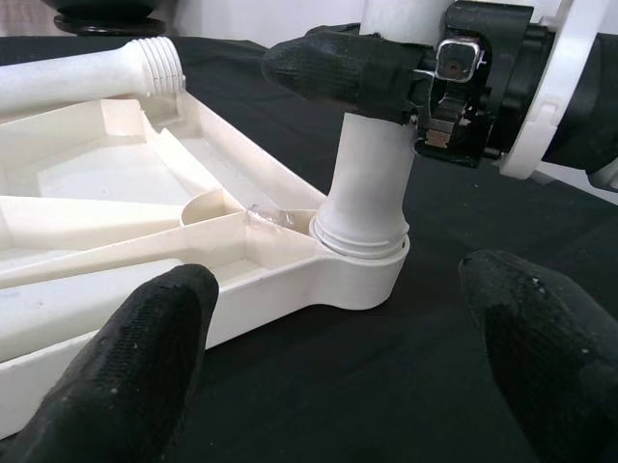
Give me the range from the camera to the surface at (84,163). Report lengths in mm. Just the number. 303
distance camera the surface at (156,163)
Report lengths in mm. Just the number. 320
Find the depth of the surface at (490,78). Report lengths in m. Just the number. 0.125
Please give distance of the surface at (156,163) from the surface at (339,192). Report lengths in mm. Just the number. 190
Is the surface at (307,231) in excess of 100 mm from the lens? yes
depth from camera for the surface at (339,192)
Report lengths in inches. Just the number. 7.7
